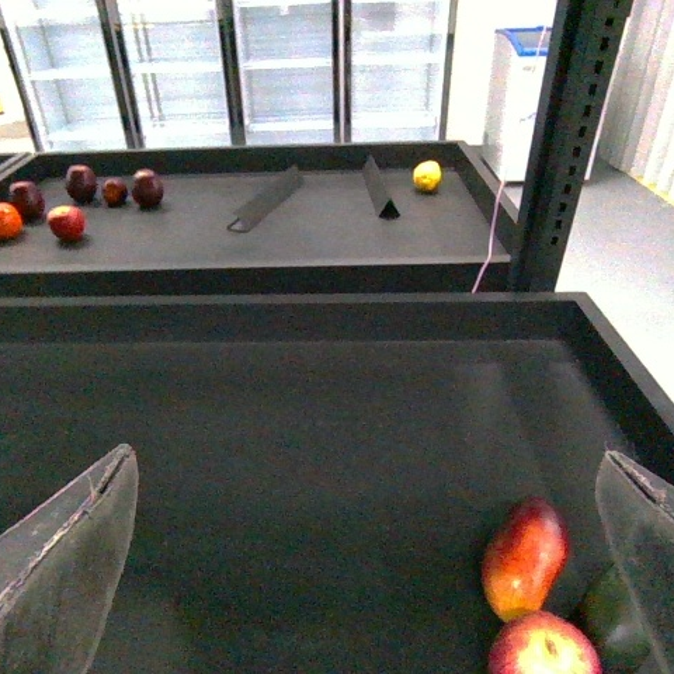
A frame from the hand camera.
**Question:** Turned upside down by a half turn, would the image show the orange-red fruit at [527, 553] in its left half?
**Answer:** yes

**Question:** To drag the orange-red fruit at [527, 553] toward the middle of the image, which side of it do you hold, right or left?
**Answer:** left

**Question:** To drag the apple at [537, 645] toward the centre of the photo, which way should it be pulled, left or right?
**Answer:** left

**Question:** If this photo were cropped to just its right half, would most of the apple survive the crop?
**Answer:** yes

